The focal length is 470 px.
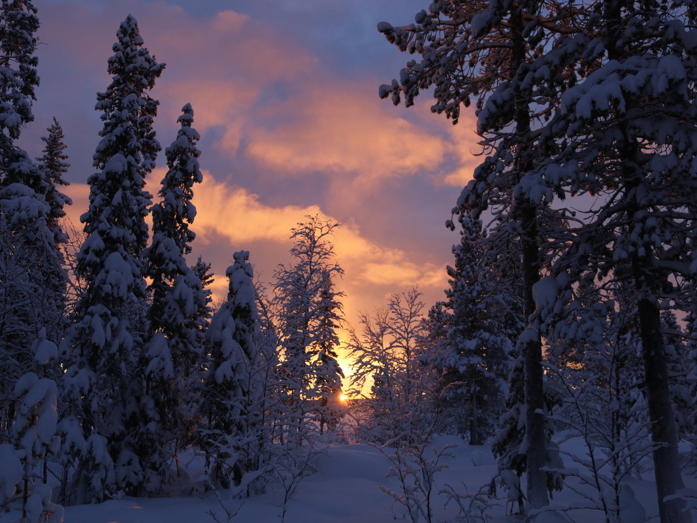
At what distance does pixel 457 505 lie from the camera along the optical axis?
13.0 meters

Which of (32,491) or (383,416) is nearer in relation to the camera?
(32,491)

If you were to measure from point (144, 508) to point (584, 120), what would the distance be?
13523 mm

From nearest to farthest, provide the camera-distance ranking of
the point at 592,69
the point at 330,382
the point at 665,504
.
the point at 665,504 → the point at 592,69 → the point at 330,382

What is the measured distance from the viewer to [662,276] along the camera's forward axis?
8.99 metres

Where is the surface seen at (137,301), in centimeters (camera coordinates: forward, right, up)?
(1737, -783, -147)

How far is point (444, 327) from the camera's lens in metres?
33.7

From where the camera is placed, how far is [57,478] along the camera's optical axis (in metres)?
14.8

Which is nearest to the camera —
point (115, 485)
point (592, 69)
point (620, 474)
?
point (620, 474)

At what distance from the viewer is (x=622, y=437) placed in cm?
797

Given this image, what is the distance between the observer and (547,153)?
900cm

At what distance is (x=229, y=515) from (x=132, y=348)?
404 inches

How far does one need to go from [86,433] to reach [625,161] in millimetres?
17112

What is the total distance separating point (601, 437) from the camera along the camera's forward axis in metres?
6.62

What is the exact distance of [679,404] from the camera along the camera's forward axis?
42.8 ft

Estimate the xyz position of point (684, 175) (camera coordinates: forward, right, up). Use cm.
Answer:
(843, 609, 155)

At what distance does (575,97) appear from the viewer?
7842 mm

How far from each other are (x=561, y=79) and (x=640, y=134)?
6.07ft

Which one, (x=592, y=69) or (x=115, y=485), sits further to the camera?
(x=115, y=485)

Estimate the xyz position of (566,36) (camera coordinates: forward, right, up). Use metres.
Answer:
(10.72, 5.00, 5.15)

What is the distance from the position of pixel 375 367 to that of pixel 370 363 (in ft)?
1.26

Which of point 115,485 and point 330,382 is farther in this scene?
point 330,382

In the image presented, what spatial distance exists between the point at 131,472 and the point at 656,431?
49.5ft
